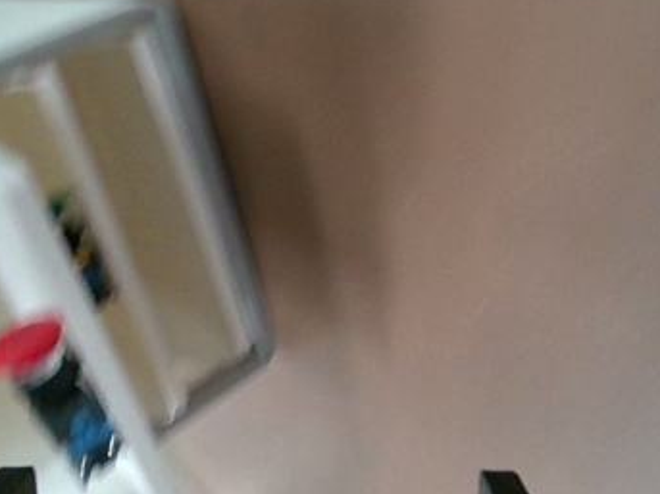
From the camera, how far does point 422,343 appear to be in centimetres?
40.3

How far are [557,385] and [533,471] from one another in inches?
2.68

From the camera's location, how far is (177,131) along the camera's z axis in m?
0.468

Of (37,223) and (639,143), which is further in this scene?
(37,223)

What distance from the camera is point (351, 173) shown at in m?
0.380

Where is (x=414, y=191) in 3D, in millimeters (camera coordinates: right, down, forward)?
(39, -26, 345)

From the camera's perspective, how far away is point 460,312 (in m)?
0.364

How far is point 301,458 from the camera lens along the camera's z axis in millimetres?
641

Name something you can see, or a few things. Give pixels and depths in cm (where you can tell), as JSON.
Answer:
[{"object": "button", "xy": [33, 354]}, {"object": "open drawer", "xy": [187, 223], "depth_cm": 52.2}]

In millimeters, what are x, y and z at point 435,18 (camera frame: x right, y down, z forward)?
(40, -88, 285)

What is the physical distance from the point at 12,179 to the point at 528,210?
0.202 meters

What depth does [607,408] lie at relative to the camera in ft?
1.037

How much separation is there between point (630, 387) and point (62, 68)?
1.079 feet

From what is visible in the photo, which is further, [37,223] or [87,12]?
[87,12]

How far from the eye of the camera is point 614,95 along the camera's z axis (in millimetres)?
241

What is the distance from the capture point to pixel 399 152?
34.1cm

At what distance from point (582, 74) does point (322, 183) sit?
0.181 meters

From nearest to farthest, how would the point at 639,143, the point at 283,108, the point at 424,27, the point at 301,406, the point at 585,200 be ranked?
1. the point at 639,143
2. the point at 585,200
3. the point at 424,27
4. the point at 283,108
5. the point at 301,406
